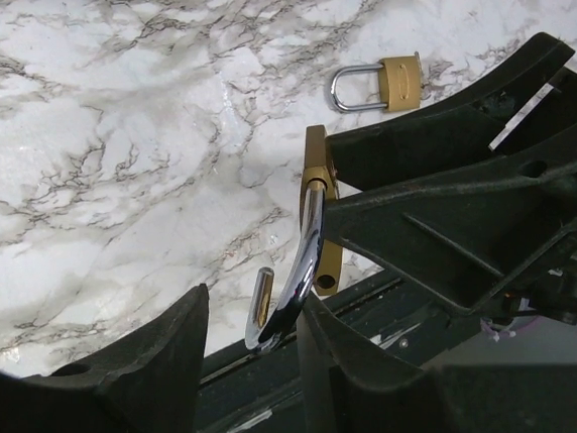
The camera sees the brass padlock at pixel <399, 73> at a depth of 17 inches.
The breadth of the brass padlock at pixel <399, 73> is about 2 inches.
